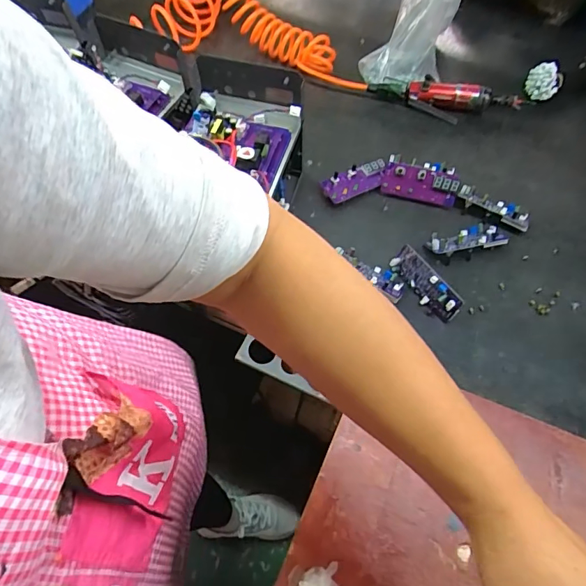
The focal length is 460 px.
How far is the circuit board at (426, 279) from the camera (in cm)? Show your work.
Opposite edges: (396, 255), (455, 315)
True size across the line of sight ≈ 11.7 cm
Size in pixels = sqrt((455 - 396)^2 + (315 - 255)^2) = 84 px
Distance from the camera = focal length * true size / size in pixels = 460 * 11.7 / 84 = 64.1 cm
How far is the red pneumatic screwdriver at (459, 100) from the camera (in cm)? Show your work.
Opposite edges: (368, 86), (530, 102)
True size across the line of sight ≈ 29.1 cm
Size in pixels = sqrt((530 - 368)^2 + (102 - 86)^2) = 163 px
Distance from the camera = focal length * true size / size in pixels = 460 * 29.1 / 163 = 82.1 cm
